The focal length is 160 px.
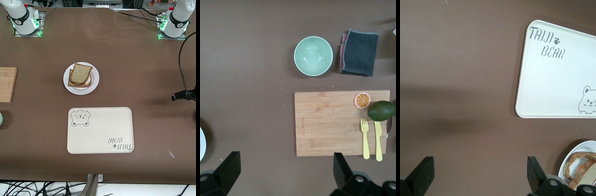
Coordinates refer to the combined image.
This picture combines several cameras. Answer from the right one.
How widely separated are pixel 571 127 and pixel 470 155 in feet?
1.174

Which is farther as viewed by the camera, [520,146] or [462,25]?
[520,146]

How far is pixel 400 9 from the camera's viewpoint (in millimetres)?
298

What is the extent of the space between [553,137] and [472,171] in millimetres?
281

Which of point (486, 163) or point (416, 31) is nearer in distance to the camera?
point (416, 31)

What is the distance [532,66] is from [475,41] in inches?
6.69

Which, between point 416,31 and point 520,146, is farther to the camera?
point 520,146

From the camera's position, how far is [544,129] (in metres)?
0.505

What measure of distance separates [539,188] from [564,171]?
21.47 inches

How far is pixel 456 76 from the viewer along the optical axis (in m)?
0.366

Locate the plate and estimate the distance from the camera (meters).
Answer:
(579, 146), 0.553 meters

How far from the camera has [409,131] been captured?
34.8 centimetres

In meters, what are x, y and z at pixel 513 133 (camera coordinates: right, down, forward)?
(0.044, 0.103, 0.461)

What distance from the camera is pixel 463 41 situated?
1.171 ft

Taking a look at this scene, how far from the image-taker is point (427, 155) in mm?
374

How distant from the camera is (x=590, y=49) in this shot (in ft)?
1.676

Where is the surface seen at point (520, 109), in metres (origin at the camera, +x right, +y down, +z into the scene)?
(0.064, 0.033, 0.453)

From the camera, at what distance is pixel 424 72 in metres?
0.336
